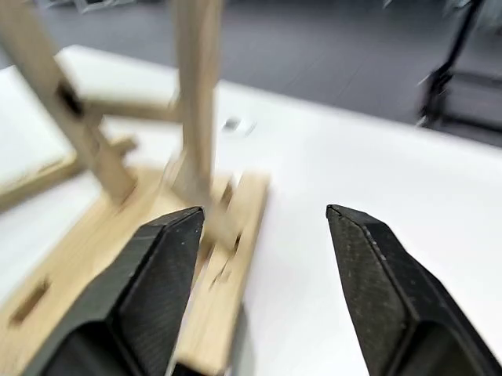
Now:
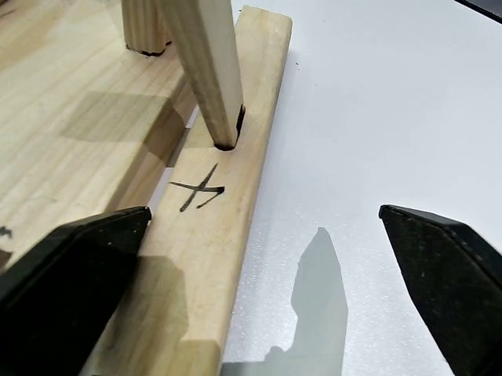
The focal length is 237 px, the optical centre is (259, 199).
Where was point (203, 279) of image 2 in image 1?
[211, 329]
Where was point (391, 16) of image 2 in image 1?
[334, 152]
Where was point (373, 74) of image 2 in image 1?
[317, 198]
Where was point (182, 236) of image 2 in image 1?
[203, 310]
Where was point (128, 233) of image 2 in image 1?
on the gripper
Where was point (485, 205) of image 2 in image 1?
hidden
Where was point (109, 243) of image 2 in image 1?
on the gripper
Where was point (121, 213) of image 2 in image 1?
on the gripper
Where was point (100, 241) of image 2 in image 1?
on the gripper
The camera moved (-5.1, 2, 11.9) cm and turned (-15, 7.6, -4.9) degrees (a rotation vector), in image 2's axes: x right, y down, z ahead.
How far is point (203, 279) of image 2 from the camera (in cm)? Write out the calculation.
Same point in image 1: (211, 329)
Lens distortion: small
With the camera's turn undone = (211, 329) rotated by (15, -7.6, 4.9) degrees = (176, 255)
Disparity in x = 176 − 203 = -27 px
Pixels from centre = 176 − 259 = -83 px
Depth = (focal length × move right − pixels from centre × move ahead) / disparity = (237 × (-5.1) − (-83) × 11.9) / (-27) = (-1208.7 − (-987.7)) / (-27) = -221 / (-27) = 8.2 cm
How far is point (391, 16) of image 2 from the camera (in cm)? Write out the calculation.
Same point in image 1: (334, 152)
Lens distortion: small
With the camera's turn undone = (334, 152) rotated by (15, -7.6, 4.9) degrees = (312, 91)
Disparity in x = 312 − 391 = -79 px
Pixels from centre = 312 − 259 = 53 px
Depth = (focal length × move right − pixels from centre × move ahead) / disparity = (237 × (-5.1) − 53 × 11.9) / (-79) = (-1208.7 − 630.7) / (-79) = -1839.4 / (-79) = 23.3 cm
